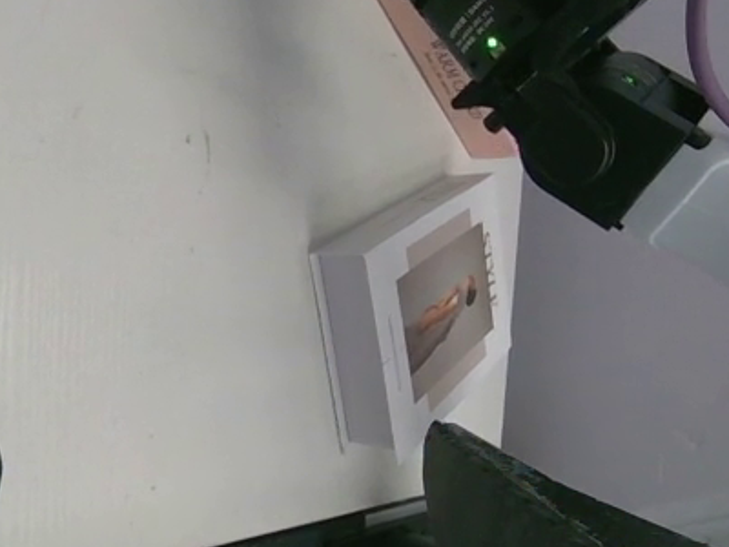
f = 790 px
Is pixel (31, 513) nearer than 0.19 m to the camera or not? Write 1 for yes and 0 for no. 0
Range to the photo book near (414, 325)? 0.574 m
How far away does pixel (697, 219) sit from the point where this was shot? 0.400 m
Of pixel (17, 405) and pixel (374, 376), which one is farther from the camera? pixel (374, 376)
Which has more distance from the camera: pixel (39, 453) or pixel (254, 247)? pixel (254, 247)
